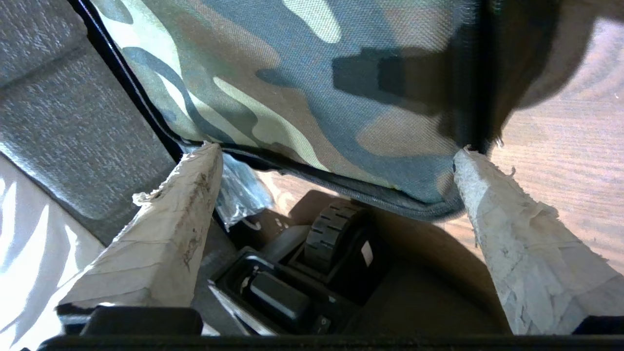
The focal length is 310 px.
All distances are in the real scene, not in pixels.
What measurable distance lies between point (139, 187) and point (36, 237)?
186 mm

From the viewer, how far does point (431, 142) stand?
0.152m

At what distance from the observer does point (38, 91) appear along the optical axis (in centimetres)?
51.4

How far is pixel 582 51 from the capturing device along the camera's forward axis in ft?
0.780

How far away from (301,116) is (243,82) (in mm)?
50

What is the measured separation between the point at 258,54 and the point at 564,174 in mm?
316

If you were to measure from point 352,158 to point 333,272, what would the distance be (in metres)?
0.300

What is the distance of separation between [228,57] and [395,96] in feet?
0.370

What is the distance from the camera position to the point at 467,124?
0.136 meters

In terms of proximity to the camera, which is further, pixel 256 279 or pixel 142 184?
pixel 142 184

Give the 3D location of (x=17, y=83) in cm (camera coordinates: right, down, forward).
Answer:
(-46.8, -15.0, 49.4)

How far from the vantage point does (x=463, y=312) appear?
1.562 ft

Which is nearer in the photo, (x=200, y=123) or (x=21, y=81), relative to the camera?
(x=200, y=123)

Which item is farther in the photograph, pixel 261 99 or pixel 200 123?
pixel 200 123

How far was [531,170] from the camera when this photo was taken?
0.327m

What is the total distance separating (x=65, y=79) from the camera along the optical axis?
53.9 centimetres

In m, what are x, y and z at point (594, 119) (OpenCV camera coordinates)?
(0.238, -0.050, 0.262)

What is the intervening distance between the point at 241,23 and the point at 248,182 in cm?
61.1

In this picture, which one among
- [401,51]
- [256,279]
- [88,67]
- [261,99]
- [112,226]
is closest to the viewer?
[401,51]

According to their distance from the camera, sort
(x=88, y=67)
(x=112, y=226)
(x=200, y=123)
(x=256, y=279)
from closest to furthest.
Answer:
(x=200, y=123)
(x=256, y=279)
(x=88, y=67)
(x=112, y=226)

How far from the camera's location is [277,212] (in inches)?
32.66

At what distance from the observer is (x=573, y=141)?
0.933ft

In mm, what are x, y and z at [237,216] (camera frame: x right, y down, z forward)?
(-190, 96, 790)
